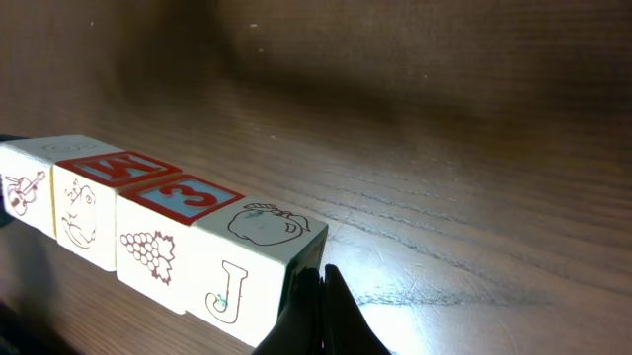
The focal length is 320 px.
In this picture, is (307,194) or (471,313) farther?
(307,194)

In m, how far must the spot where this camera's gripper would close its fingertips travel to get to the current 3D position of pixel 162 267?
0.047

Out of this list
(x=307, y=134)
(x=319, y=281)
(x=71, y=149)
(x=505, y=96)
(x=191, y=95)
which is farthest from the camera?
(x=191, y=95)

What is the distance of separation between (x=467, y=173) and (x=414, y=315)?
85mm

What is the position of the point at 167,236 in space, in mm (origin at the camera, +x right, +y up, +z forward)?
(-44, -18, 96)

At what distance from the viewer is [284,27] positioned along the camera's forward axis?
201 millimetres

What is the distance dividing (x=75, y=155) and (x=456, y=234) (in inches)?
7.05

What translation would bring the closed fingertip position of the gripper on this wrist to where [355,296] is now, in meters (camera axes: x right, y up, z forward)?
(0.026, -0.038, 0.098)

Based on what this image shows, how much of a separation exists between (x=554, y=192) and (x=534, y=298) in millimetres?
52

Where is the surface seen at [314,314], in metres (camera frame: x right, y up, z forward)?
(0.000, -0.030, 0.070)

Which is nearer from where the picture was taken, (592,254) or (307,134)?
(592,254)

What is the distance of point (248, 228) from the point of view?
0.314 ft

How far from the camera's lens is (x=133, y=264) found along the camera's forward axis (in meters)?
0.104

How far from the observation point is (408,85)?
0.172 metres

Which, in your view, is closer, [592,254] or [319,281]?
[319,281]

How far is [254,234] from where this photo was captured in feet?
0.305

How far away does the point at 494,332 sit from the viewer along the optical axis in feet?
0.535

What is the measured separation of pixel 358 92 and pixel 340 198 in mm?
63

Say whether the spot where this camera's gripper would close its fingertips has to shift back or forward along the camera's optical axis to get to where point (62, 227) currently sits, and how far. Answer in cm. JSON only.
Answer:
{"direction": "forward", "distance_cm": 2.2}

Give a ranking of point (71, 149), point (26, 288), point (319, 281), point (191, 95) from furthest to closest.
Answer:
1. point (26, 288)
2. point (191, 95)
3. point (71, 149)
4. point (319, 281)

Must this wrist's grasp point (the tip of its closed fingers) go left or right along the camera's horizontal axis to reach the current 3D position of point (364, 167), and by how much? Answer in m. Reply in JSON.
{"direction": "right", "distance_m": 0.030}

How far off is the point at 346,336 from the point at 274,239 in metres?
0.040

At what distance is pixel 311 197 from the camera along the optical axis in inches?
7.92

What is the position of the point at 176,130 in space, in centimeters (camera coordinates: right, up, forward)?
(-10.5, 3.5, 24.5)

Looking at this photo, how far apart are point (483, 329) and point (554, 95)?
0.121 metres

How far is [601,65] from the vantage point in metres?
0.139

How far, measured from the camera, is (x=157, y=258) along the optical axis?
3.89 inches
